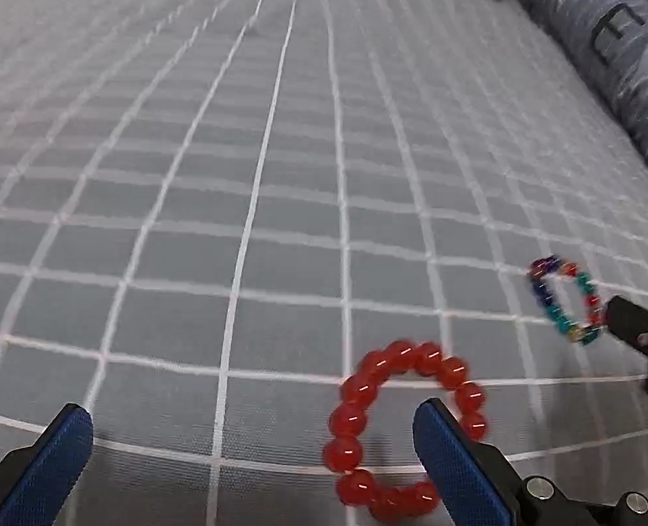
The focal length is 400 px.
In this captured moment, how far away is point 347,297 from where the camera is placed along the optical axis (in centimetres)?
18.4

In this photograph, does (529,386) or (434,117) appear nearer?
(529,386)

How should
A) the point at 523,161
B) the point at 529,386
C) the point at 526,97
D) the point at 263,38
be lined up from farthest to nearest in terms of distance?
the point at 526,97 > the point at 263,38 > the point at 523,161 > the point at 529,386

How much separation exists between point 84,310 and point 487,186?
274mm

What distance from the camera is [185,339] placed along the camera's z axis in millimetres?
152

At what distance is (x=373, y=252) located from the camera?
207 mm

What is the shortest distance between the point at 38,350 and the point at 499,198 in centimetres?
29.8

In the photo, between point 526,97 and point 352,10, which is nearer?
point 526,97

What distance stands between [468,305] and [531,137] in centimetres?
29.1

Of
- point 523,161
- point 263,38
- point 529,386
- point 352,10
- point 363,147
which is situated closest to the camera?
point 529,386

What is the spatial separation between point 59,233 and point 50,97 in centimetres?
17.4

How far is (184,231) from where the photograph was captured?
189mm

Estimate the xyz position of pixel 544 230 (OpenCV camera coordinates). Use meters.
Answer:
(0.164, -0.027, 0.266)

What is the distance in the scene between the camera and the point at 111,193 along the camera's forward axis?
0.20 m

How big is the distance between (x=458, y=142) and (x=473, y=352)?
0.679 ft

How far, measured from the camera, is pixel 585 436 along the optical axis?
6.49 inches

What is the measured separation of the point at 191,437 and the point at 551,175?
36.9 centimetres

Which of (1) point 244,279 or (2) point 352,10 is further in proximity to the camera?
(2) point 352,10

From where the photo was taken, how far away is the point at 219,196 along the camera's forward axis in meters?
0.21

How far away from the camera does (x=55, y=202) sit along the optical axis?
18.3 cm

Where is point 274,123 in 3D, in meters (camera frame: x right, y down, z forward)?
(-0.033, -0.099, 0.273)

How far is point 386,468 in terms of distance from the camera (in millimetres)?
137

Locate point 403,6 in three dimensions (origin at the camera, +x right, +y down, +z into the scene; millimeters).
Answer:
(160, -450, 598)
